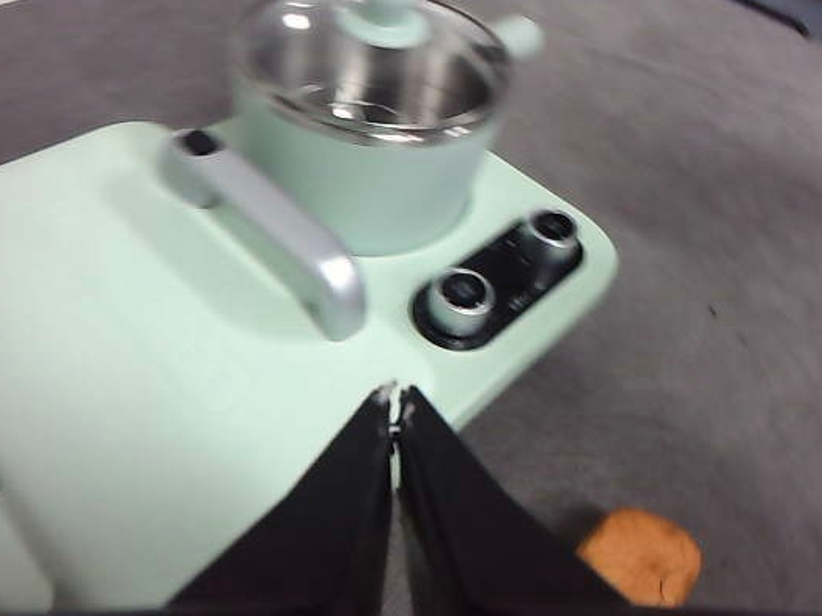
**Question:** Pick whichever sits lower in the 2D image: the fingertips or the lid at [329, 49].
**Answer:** the fingertips

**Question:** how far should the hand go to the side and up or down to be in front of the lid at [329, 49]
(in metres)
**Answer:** left 0.044 / up 0.025

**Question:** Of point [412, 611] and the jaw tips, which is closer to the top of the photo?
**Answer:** the jaw tips

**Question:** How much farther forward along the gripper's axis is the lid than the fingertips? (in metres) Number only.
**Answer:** 0.372

